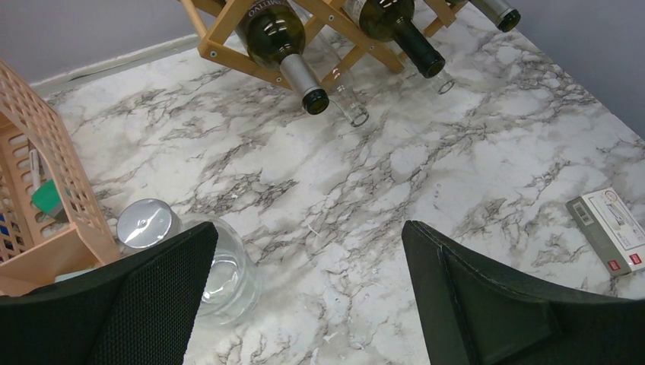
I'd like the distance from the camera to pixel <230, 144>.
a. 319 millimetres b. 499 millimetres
b.
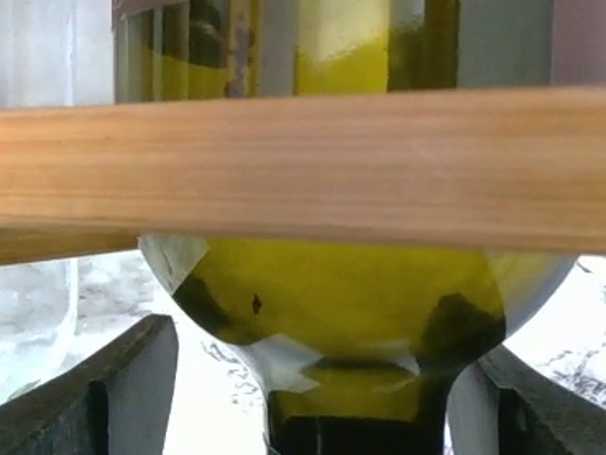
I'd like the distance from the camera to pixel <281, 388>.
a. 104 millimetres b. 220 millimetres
a.
